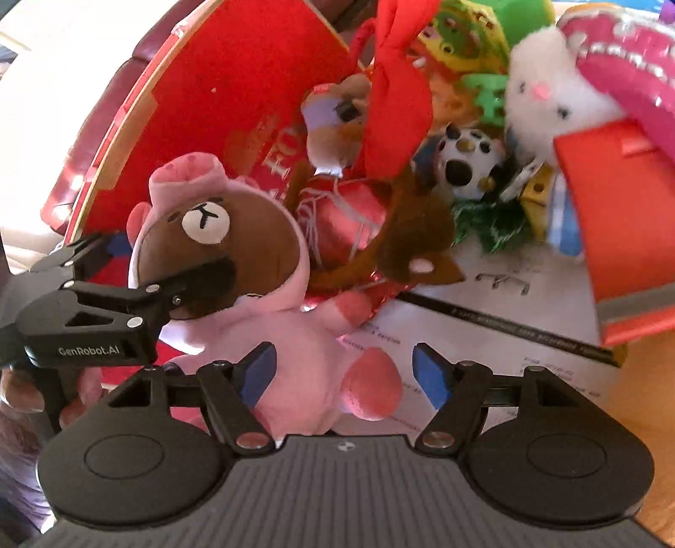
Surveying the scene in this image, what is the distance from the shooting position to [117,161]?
205 millimetres

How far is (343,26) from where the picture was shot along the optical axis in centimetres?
99.8

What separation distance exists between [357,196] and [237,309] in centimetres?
10.7

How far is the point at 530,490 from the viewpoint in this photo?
38 mm

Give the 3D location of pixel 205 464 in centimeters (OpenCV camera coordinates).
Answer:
(-2.6, 3.5, 4.6)

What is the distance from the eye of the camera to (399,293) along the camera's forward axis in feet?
0.772

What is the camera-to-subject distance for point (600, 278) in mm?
87

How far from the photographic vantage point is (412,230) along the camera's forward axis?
0.611ft

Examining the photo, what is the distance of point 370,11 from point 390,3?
134.5 centimetres

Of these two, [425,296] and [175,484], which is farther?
[425,296]

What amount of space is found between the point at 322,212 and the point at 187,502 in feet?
0.672

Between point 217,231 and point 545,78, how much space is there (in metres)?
0.191

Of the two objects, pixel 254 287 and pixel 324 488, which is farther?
pixel 254 287

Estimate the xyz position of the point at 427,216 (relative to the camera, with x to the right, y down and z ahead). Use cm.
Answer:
(4.9, -3.5, 18.5)

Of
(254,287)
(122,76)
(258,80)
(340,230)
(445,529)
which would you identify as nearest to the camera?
(445,529)

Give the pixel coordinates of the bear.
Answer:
[253,270]

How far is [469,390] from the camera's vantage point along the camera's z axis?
77mm

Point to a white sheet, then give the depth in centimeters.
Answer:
[485, 321], 19.5 centimeters

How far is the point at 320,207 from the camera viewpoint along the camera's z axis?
0.738 feet
